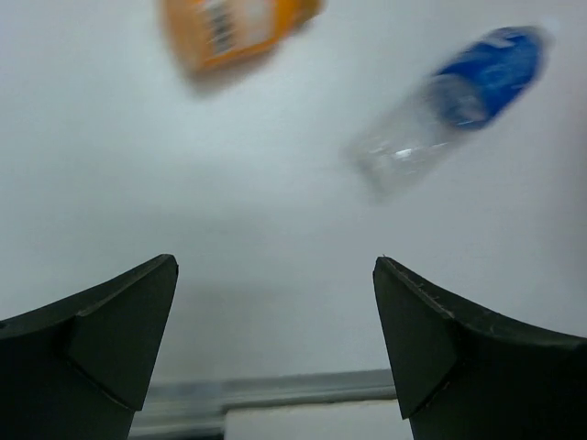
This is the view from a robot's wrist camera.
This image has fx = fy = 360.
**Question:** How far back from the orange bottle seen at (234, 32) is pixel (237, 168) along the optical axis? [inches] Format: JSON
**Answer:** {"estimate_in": 2.7}

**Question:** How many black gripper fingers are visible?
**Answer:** Two fingers.

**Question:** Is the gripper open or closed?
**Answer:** It's open.

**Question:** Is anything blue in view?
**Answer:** Yes, part of an object at the upper right is blue.

